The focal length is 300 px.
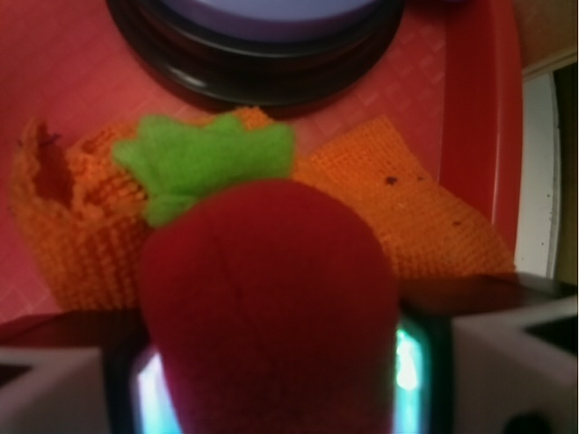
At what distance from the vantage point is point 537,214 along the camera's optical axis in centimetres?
11.1

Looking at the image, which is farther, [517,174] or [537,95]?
[537,95]

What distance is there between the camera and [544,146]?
0.111 meters

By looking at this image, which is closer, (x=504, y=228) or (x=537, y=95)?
(x=504, y=228)

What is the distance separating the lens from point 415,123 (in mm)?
99

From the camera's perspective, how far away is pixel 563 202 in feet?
0.362

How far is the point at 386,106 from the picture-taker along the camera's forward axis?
0.320ft

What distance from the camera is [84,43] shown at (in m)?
0.083

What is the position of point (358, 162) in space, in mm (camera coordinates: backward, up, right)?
(-82, 16, 23)

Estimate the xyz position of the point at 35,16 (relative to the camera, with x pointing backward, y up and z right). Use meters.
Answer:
(-0.081, 0.064, -0.075)

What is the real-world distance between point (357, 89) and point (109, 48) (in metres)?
0.077

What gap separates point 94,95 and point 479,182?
0.117 metres

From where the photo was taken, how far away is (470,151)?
0.091m

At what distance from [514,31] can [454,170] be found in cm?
5.0

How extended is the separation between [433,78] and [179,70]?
0.084 metres

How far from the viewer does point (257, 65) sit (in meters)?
0.072

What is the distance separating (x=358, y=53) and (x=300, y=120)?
0.024 meters

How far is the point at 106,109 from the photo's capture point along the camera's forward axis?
3.32 inches

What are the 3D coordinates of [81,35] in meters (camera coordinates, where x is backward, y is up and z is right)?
(-0.083, 0.056, -0.058)

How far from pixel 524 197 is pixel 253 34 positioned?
0.116 m
